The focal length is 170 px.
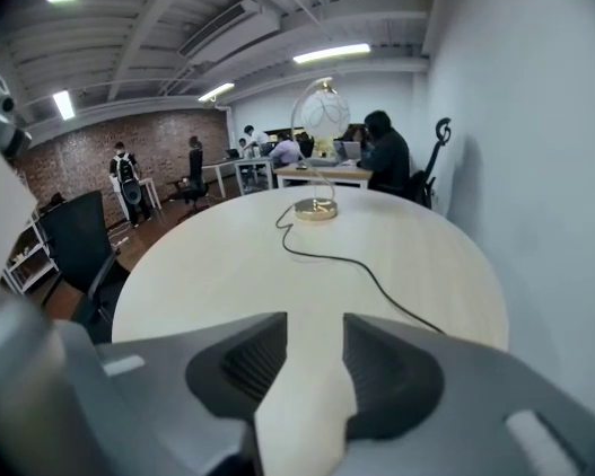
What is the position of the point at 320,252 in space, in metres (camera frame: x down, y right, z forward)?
(0.032, 0.051, 0.383)

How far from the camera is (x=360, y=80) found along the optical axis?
8.325ft

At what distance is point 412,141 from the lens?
262.5cm

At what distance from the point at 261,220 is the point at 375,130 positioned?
3.941 ft

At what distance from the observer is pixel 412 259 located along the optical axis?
319mm

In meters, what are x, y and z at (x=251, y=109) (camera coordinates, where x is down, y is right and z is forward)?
(-3.603, -1.379, 4.108)

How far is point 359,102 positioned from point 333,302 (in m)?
4.037

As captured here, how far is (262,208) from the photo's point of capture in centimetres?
65.8

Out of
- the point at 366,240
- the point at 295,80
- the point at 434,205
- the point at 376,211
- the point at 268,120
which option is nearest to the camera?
the point at 366,240

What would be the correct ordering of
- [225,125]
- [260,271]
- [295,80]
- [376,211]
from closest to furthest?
[260,271] < [376,211] < [295,80] < [225,125]

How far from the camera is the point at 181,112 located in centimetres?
369.9

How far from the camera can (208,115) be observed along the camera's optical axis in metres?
4.326

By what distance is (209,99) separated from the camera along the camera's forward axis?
3743 mm

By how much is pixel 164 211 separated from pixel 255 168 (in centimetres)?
239.8

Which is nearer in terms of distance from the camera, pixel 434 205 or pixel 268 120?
pixel 434 205

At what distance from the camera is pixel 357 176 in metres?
1.058

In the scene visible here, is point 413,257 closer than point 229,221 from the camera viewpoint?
Yes

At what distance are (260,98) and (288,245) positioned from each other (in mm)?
5157

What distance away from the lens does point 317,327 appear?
0.745ft

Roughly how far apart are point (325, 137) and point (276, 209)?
320 millimetres

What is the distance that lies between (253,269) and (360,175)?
989 millimetres

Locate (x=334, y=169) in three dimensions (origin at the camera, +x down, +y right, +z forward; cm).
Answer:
(-51.5, 27.4, 120.4)

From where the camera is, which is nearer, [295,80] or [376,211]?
[376,211]
